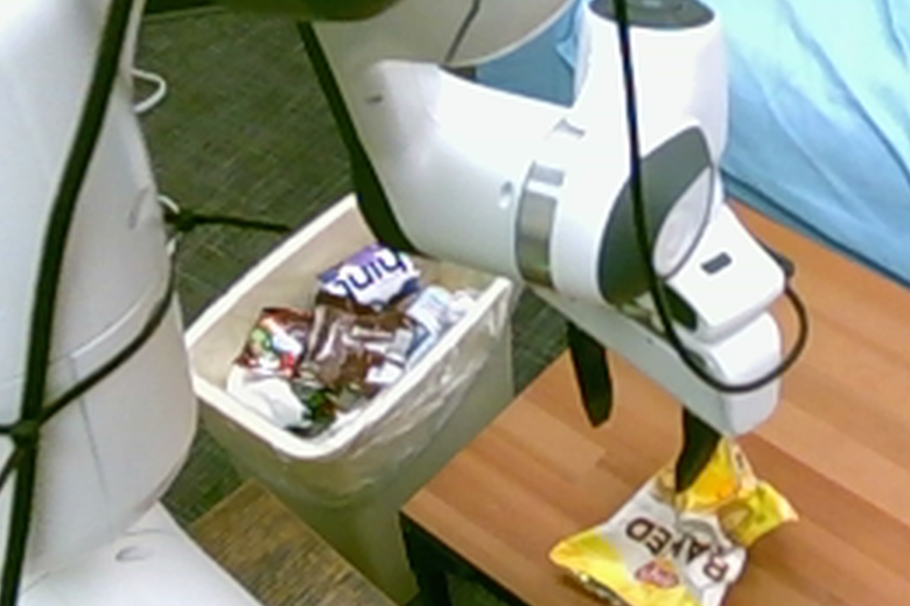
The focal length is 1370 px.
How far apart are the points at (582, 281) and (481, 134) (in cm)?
9.2
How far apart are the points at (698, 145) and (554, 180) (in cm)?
8.4
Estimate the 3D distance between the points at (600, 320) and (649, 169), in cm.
22.9
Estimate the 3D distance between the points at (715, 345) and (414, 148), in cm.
21.5
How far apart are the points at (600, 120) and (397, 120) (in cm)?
10.4
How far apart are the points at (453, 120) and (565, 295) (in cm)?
23.3
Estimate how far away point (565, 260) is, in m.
0.694
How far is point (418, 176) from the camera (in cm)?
70.7
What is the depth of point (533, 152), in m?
0.695
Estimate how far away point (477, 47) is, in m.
0.529
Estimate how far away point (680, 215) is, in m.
0.707
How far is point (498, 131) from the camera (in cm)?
70.5
